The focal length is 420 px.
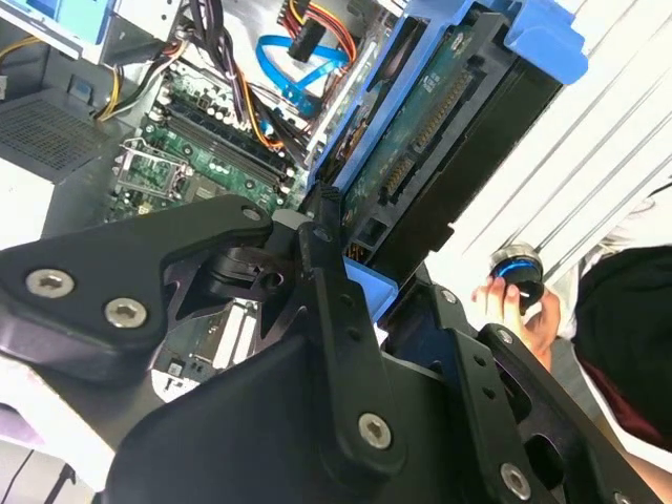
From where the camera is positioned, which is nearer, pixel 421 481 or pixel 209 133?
pixel 421 481

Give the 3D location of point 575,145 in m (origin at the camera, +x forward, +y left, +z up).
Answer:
(0.456, -0.267, 0.116)

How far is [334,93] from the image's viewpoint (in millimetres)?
331

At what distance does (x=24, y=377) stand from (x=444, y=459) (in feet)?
0.23

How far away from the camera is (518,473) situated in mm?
69

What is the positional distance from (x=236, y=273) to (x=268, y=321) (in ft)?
0.05

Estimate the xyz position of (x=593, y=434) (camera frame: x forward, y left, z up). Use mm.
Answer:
(92, -58, -41)

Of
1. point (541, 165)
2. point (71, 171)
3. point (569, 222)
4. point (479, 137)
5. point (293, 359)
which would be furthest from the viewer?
point (569, 222)

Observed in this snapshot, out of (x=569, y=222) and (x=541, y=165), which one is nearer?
(x=541, y=165)

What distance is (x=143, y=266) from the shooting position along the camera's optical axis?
2.99 inches

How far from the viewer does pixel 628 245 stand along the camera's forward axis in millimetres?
748

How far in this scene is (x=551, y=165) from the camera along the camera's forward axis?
0.47 m

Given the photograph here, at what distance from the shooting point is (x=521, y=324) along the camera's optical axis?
51.2cm

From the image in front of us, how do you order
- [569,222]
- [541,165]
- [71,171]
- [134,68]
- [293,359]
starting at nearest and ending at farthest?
[293,359], [71,171], [134,68], [541,165], [569,222]

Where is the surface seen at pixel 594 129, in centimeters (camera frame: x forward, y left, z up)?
(44.7, -28.2, 13.0)

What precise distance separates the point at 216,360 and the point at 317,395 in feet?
1.42

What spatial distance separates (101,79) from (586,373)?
1.11 metres

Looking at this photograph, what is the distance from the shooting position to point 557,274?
544 millimetres

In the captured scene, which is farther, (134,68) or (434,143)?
(134,68)

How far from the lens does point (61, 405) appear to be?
0.197ft

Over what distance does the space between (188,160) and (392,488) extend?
0.45 metres

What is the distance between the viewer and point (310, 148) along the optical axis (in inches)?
12.35

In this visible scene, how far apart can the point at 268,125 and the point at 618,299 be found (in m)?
0.73
